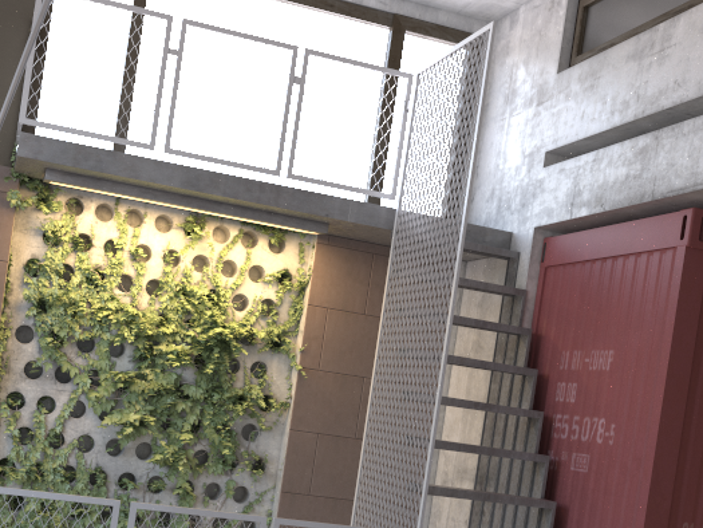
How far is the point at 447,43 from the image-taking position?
33.3 feet

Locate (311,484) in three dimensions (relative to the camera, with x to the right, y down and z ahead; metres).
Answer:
(-0.32, 1.77, 9.31)

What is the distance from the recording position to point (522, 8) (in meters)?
9.74

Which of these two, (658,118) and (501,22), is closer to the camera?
(658,118)

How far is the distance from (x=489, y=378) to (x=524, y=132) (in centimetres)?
191

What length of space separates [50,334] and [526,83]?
163 inches

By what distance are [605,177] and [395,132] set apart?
2537mm

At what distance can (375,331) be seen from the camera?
31.4 feet

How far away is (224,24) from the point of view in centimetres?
958

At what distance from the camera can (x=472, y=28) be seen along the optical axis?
33.5 ft

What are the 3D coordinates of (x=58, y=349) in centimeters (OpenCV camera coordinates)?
(-224, 65, 898)

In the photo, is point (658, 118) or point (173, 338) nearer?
point (658, 118)

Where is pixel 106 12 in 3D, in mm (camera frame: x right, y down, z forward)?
(-1863, -1881, 9311)

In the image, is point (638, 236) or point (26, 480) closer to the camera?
point (638, 236)

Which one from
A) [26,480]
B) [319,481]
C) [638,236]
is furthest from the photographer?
[319,481]

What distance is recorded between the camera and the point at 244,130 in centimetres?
957

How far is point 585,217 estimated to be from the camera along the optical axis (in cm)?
808

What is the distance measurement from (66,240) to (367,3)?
312 cm

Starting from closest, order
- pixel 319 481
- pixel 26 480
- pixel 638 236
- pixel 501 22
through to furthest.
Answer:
pixel 638 236 → pixel 26 480 → pixel 319 481 → pixel 501 22

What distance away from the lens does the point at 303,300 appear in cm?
955

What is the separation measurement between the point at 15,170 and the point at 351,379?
301 centimetres

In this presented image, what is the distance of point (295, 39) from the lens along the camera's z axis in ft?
32.0

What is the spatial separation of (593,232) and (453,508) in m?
2.56
